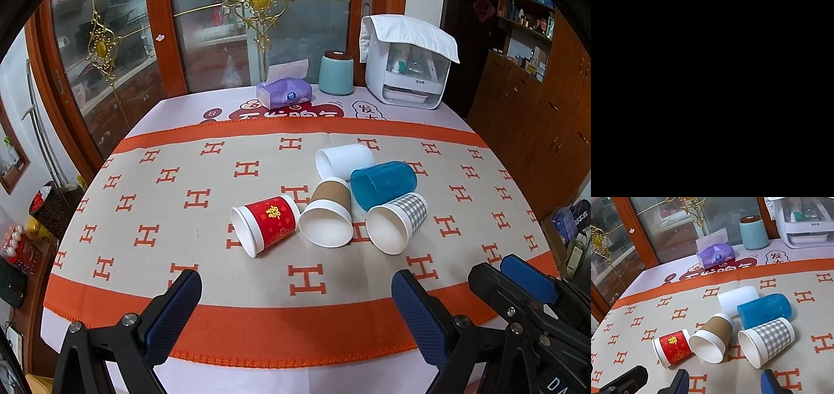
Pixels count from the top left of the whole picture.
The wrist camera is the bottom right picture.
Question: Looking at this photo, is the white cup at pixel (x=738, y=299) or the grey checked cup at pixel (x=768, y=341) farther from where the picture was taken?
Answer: white cup

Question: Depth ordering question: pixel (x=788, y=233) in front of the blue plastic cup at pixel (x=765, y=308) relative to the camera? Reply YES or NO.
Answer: NO

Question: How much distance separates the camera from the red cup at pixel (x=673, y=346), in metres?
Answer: 0.330

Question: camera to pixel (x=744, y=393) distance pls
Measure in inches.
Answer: 10.1

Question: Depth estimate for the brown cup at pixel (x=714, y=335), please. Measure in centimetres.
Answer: 30.8

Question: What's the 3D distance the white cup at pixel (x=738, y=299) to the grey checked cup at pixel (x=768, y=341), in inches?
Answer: 5.7

